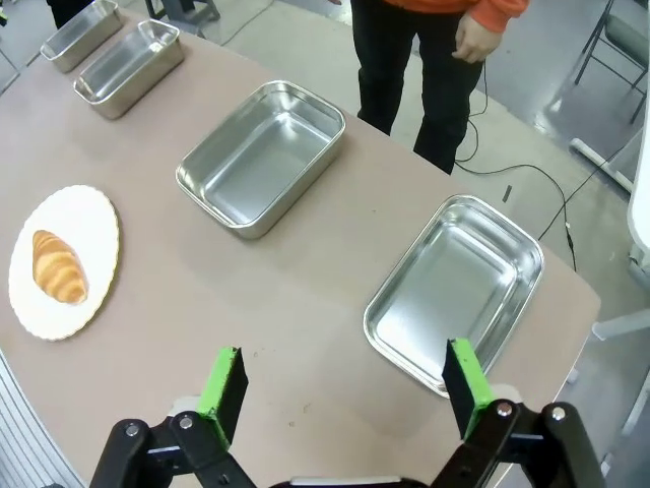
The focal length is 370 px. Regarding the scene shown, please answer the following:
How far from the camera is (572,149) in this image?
1389mm

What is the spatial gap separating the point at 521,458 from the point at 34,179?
0.698 metres

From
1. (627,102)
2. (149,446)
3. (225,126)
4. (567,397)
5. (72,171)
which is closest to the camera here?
(149,446)

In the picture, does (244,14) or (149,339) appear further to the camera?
(244,14)

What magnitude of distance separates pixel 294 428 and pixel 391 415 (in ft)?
0.323

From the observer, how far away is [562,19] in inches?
66.85

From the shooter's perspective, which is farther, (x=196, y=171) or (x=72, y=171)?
(x=72, y=171)

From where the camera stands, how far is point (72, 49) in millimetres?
527

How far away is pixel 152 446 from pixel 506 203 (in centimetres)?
147.4

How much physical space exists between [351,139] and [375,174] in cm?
5.8

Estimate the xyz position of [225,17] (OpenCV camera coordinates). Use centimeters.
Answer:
(-59.9, -140.1, 184.0)

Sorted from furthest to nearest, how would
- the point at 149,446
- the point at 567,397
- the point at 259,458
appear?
the point at 567,397
the point at 259,458
the point at 149,446

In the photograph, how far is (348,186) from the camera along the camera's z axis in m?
0.425

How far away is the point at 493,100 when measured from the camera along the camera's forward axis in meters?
1.491

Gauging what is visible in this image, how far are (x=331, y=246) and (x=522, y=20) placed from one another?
7.328 ft

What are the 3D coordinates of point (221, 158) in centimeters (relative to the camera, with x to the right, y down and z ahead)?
(-13.0, -11.6, 43.7)

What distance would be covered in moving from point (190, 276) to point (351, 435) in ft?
0.810

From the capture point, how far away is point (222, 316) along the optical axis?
1.253 feet

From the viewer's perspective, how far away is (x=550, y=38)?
1638 millimetres

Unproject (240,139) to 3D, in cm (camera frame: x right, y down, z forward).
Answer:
(-10.9, -14.1, 44.4)

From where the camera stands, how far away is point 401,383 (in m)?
0.347

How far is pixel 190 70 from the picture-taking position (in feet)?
1.684

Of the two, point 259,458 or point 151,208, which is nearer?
point 259,458
